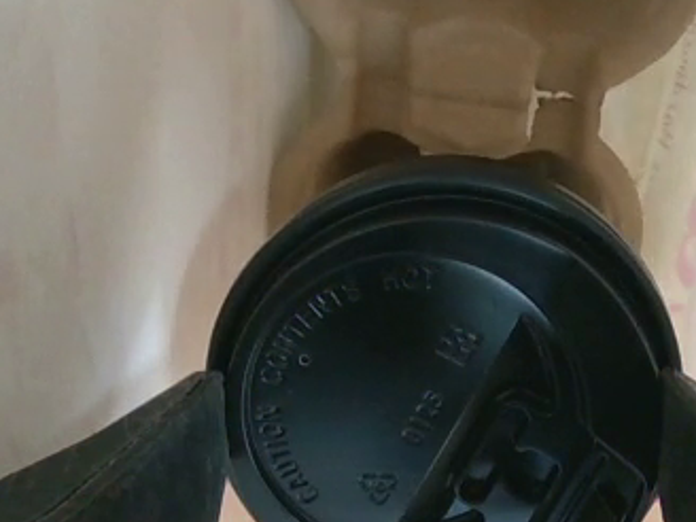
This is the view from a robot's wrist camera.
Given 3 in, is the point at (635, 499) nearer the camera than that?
Nope.
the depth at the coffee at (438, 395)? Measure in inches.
5.6 in.
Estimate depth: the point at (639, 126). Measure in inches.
7.5 in.
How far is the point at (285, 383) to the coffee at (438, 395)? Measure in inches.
1.0 in.
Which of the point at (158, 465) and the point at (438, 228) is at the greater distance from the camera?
The point at (438, 228).
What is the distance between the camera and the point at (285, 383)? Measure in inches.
5.7 in.
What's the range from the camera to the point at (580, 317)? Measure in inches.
5.3 in.
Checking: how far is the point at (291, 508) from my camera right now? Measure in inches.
5.9 in.
